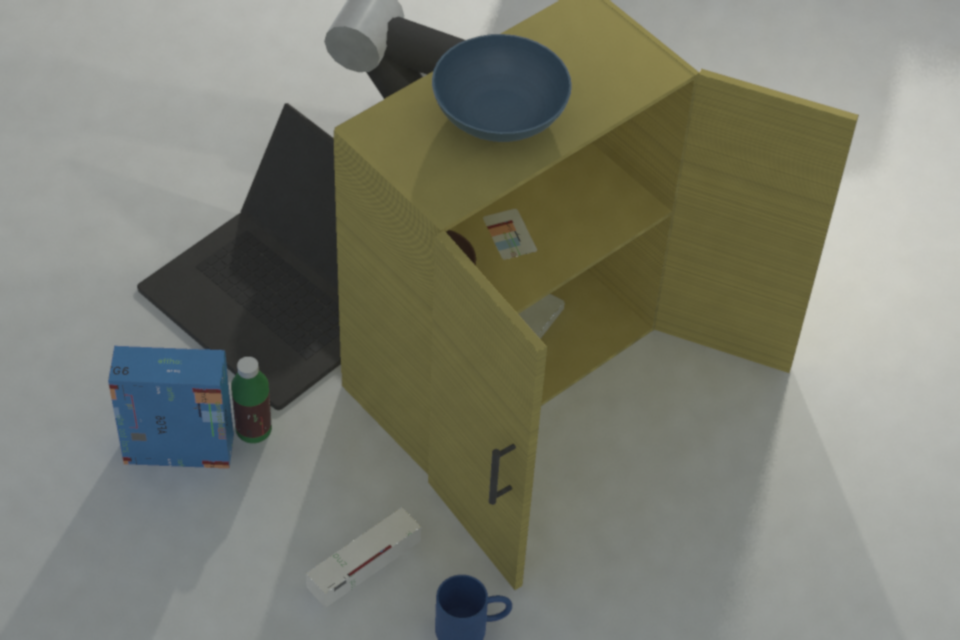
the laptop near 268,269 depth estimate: 3.20 m
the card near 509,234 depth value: 2.90 m
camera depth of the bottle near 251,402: 2.92 m
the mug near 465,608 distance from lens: 2.84 m
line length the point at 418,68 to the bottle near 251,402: 0.62 m
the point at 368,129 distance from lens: 2.63 m
